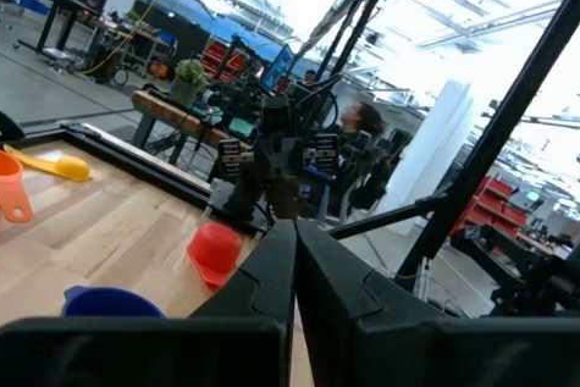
- Fingertips: closer than 200 mm to the orange handle?
= No
- Lateral shift needed to align the end effector with the dark blue cup in mm? Number only. Use signs: + is right.
= -134
- Along the approach direction, how far is the dark blue cup past the fingertips in mm? Number only.
= 156
